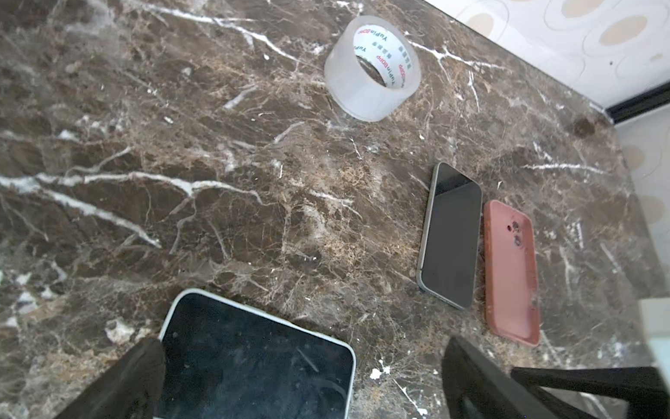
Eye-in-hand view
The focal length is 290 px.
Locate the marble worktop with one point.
(69, 119)

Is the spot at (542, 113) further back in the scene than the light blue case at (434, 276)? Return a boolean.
No light blue case visible.

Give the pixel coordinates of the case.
(511, 274)

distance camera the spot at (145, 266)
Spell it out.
Nineteen centimetres.

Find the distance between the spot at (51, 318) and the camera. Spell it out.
Sixteen centimetres.

